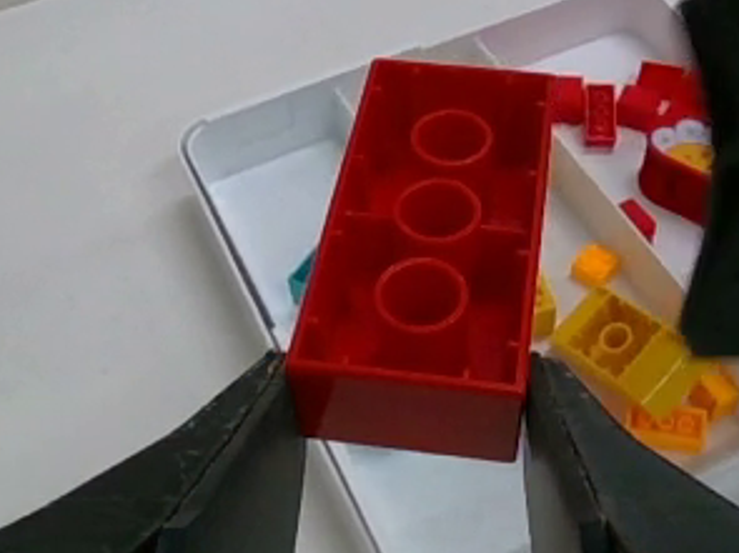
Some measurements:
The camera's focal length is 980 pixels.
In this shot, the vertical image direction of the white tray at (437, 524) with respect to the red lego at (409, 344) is down.
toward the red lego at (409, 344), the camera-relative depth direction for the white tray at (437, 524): closer
